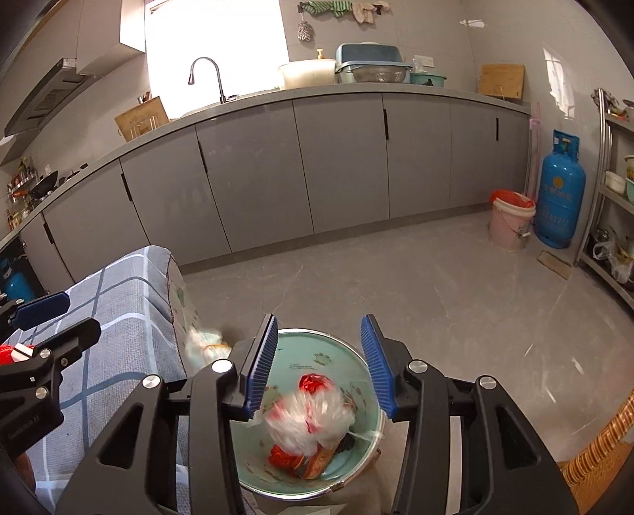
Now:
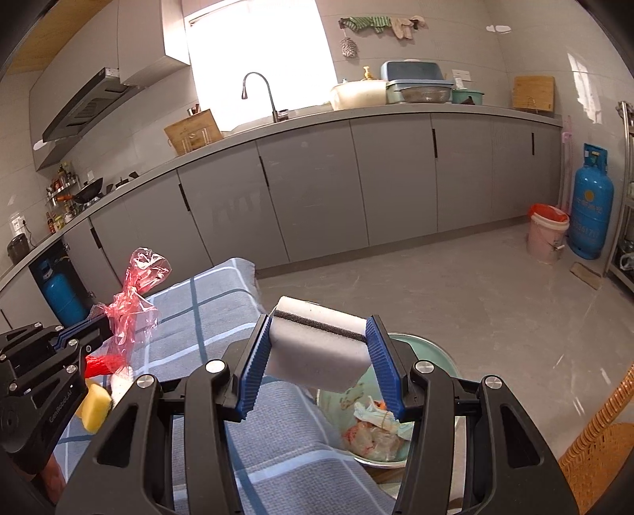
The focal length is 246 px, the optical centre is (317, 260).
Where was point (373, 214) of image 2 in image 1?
[317, 200]
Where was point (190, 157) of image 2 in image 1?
[133, 144]
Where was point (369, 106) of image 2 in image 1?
[314, 86]
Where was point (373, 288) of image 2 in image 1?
[317, 278]
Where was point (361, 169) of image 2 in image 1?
[304, 152]
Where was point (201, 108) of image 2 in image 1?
[151, 95]
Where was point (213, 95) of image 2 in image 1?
[165, 83]
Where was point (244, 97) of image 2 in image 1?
[191, 83]
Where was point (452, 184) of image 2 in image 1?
[405, 168]
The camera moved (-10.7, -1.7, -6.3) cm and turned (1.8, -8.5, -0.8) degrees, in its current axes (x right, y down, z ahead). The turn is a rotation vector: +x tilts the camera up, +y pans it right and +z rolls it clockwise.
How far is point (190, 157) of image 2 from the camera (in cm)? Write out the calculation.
Match in image 1: (133, 144)
Lens distortion: too large to triangulate
Estimated depth: about 97.2 cm
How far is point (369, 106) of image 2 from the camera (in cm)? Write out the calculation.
Match in image 1: (314, 86)
Lens distortion: too large to triangulate
Estimated depth: about 92.9 cm
